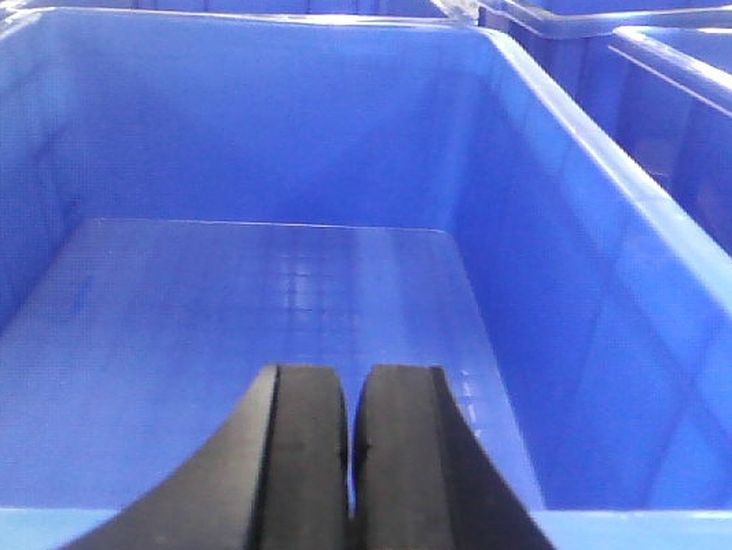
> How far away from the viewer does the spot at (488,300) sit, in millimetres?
434 millimetres.
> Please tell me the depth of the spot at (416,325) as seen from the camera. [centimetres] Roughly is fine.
44 centimetres.
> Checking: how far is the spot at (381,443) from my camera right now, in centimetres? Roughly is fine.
9 centimetres.
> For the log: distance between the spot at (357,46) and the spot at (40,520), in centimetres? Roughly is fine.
40 centimetres.
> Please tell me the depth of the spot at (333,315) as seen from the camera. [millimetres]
438 millimetres.
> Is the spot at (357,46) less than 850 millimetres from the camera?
Yes.
